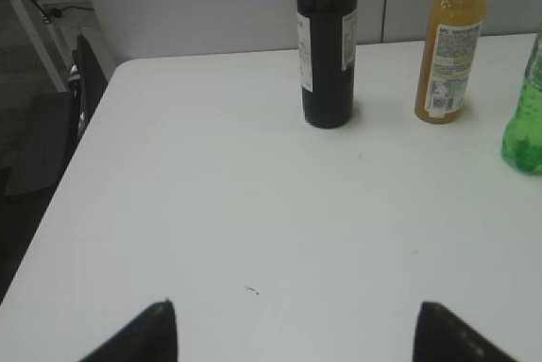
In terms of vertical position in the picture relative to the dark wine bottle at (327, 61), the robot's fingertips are further down.
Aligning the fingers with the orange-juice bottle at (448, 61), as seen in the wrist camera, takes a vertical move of 52 millimeters up.
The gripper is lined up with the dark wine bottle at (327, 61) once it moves 38 millimeters right and 52 millimeters up.
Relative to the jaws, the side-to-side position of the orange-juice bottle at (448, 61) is 155 millimeters right.
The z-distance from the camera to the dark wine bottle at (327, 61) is 473 millimeters.
